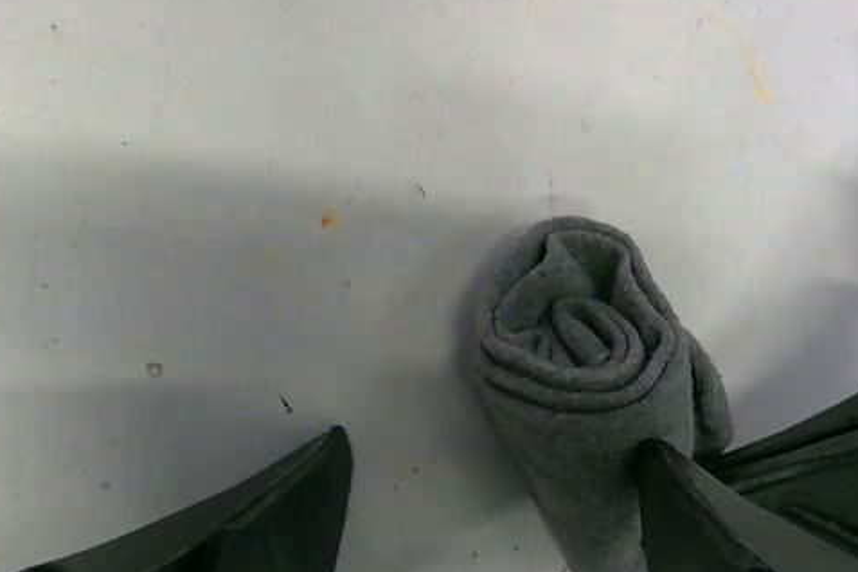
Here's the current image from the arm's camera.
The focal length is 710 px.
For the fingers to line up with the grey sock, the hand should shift 2 centimetres right.
